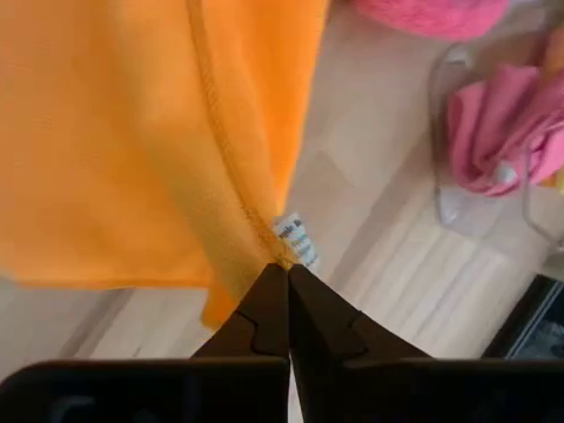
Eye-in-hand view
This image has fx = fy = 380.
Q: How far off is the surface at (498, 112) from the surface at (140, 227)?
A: 0.245m.
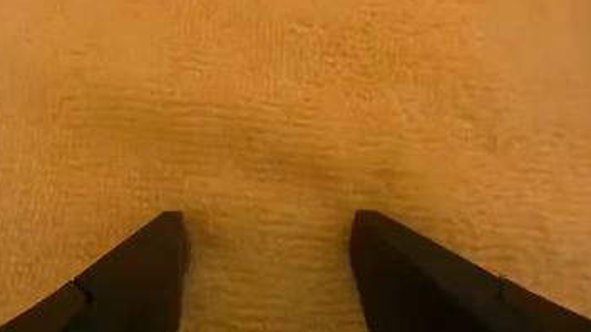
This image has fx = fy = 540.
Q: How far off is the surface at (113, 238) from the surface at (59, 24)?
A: 0.049m.
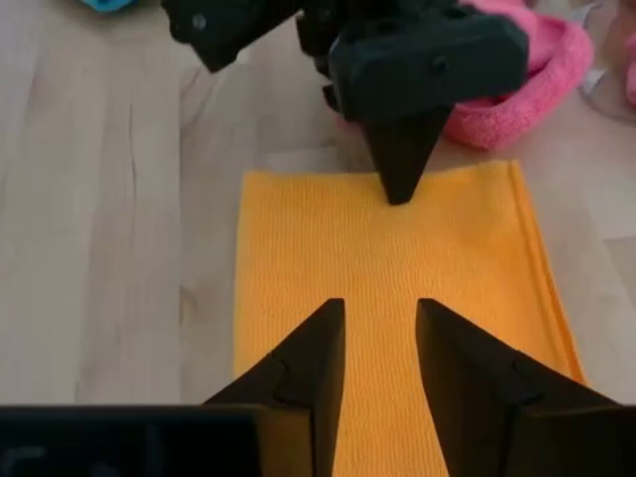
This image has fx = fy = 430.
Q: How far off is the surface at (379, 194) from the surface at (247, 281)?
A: 0.089m.
